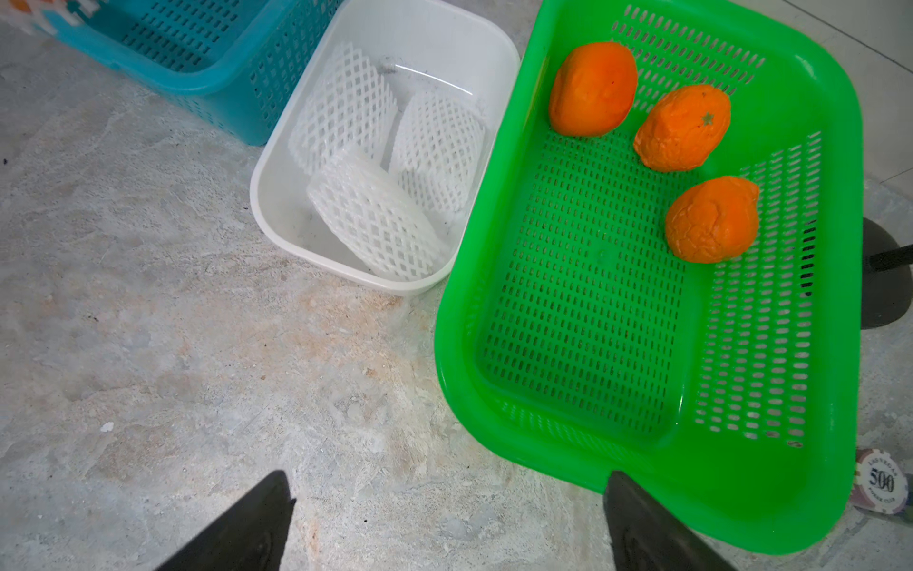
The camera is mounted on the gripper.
<question>As the picture shows it, must the bare round bright-orange fruit at x=711, y=219 be moved right or left so that it lines up with the unmoving gripper?</question>
<answer>Left.</answer>
<question>From the green basket at x=616, y=358, is the gripper toward the right or left edge of the image?</question>
<answer>Left.</answer>
<question>Can you tell me whether the gripper should move up or down in the image to get closer to the bare round bright-orange fruit at x=711, y=219?</question>
<answer>Up.</answer>
<question>Which way in the image, up or down, should the robot move the orange at x=594, y=88 to put it at the bare round bright-orange fruit at x=711, y=219?</question>
<answer>Down.</answer>
<question>Which way along the left-right axis of the frame is the hand from the orange at x=594, y=88?</question>
<answer>Left.</answer>
<question>Say whether the bare round bright-orange fruit at x=711, y=219 appears up or down from the green basket at x=616, y=358 in the image.</question>
<answer>Up.</answer>
